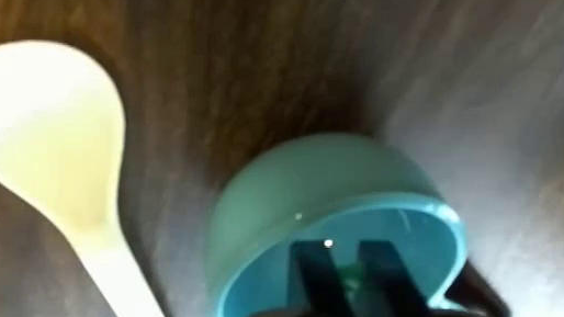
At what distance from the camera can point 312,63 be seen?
0.187 meters

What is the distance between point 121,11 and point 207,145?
43mm

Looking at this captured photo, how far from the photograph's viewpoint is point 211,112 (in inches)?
7.49

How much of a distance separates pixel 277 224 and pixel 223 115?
4.0 centimetres

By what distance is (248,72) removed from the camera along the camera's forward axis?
0.607 ft

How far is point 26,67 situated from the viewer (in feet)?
0.528

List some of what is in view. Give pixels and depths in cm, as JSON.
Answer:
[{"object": "small pot", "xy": [303, 178], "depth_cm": 16.8}, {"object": "white spoon", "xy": [46, 128], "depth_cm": 17.3}]

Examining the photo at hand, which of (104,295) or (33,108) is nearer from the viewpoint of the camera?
(33,108)

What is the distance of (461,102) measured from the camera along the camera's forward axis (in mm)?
205

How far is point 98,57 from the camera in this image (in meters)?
0.174

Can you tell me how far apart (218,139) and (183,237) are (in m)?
0.034

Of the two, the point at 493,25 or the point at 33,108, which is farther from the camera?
the point at 493,25

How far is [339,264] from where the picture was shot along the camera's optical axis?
0.591 feet

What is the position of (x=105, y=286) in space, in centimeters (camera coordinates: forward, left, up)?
(20.8, 4.7, -3.4)

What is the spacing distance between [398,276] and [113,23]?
7.8 centimetres

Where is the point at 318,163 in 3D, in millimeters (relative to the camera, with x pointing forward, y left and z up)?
(172, -7, -1)

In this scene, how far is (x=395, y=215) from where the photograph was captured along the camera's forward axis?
194 millimetres
